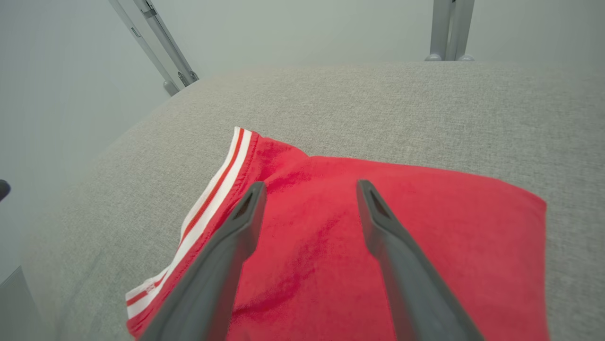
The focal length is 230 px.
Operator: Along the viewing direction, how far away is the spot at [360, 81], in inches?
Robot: 12.1 inches
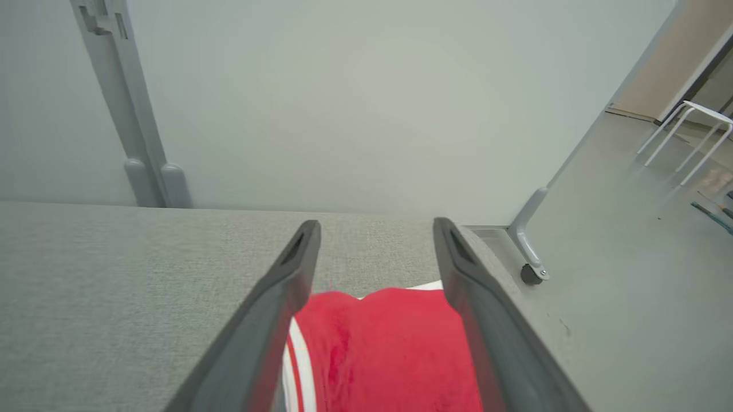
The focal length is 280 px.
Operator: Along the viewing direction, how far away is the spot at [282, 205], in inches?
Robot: 26.9 inches
